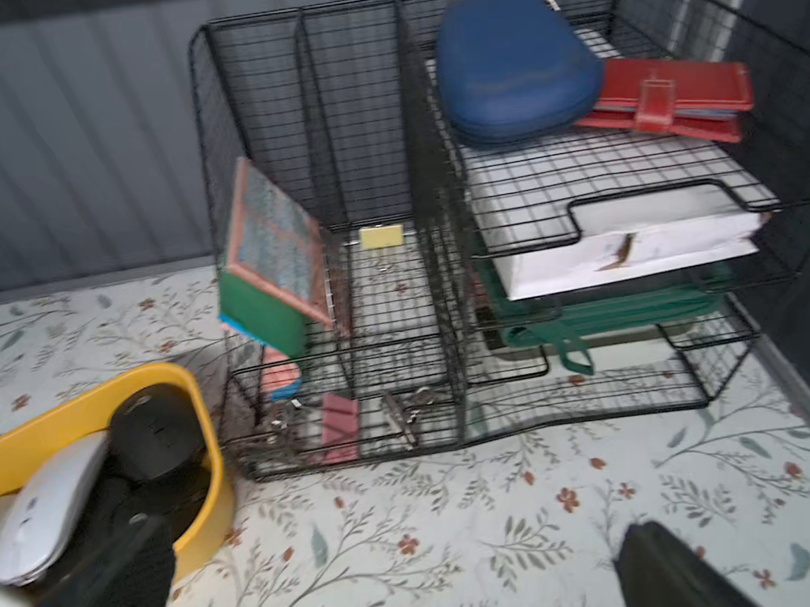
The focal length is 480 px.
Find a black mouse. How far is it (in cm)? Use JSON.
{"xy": [154, 422], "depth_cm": 40.4}
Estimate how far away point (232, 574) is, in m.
0.366
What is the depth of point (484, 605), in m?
0.336
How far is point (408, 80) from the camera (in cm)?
48.3
